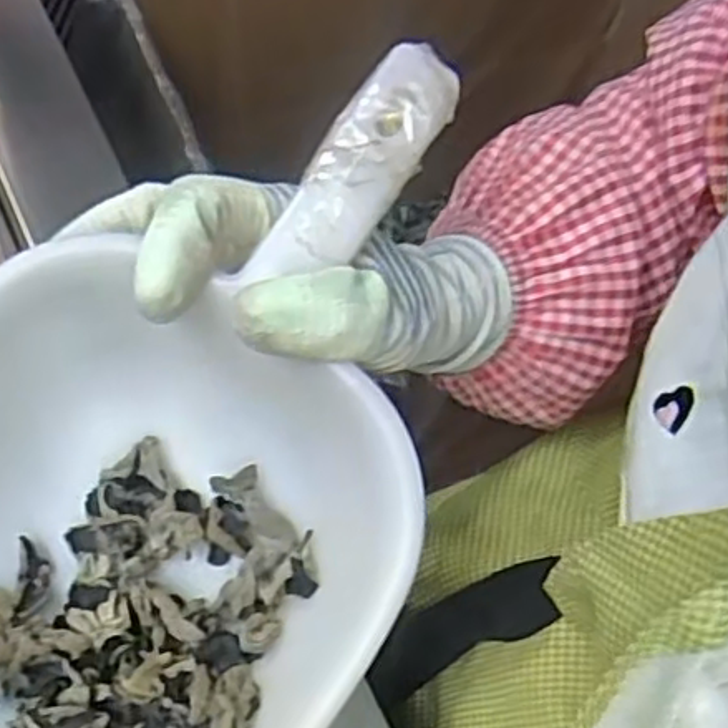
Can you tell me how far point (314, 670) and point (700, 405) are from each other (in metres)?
0.146

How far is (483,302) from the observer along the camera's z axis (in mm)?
363

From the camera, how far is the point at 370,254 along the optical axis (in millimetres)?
318

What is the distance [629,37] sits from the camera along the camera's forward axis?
954 millimetres

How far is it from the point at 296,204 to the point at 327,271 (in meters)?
0.025

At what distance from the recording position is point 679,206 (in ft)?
1.344

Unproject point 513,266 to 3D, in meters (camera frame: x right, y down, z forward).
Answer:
(0.055, -0.034, 0.377)

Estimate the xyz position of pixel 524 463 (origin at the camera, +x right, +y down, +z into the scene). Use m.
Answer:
(0.073, 0.048, 0.445)

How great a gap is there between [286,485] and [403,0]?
0.583m

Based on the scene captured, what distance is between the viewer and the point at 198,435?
350 millimetres

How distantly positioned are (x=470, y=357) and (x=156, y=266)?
5.56 inches

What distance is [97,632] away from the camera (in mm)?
311

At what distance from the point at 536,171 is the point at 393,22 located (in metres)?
0.474

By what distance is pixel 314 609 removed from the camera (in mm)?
317

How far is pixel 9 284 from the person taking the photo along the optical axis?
0.308 meters

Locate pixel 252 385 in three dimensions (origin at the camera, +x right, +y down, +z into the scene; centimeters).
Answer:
(-4.1, 0.9, 34.2)

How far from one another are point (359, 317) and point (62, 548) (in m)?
0.146

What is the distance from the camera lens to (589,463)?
437mm
